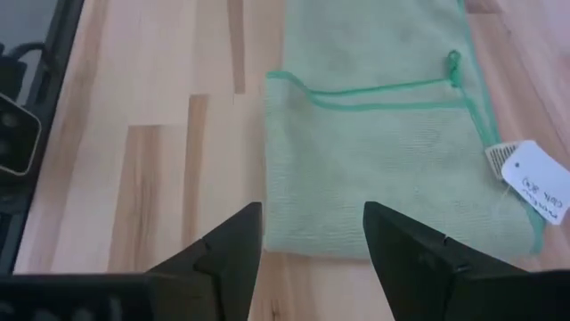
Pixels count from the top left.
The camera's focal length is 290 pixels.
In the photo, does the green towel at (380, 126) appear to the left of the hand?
No

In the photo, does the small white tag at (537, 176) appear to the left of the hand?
No

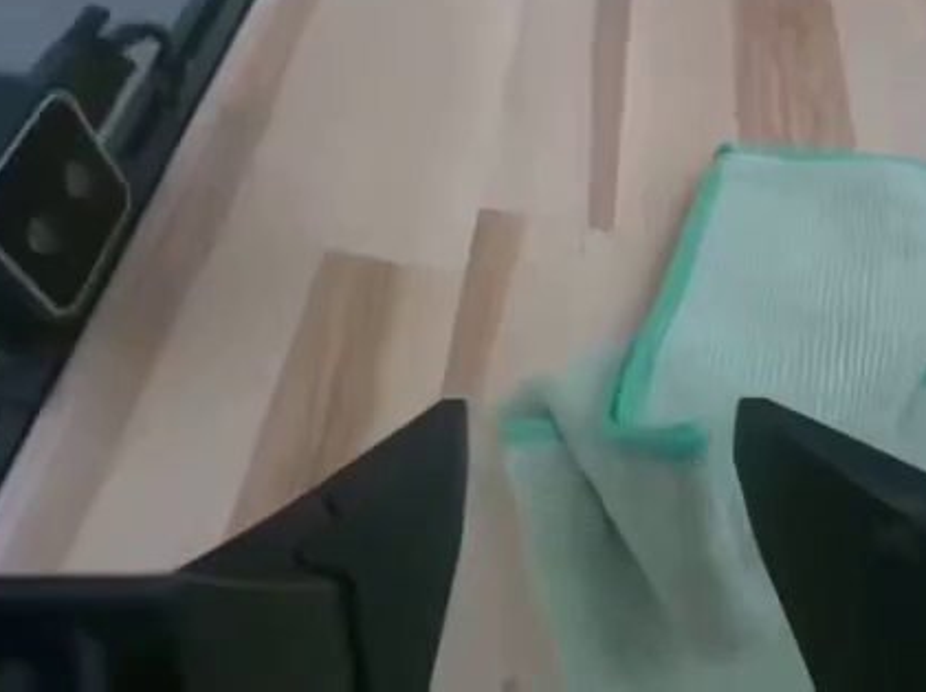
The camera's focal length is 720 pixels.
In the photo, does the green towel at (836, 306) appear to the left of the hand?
No

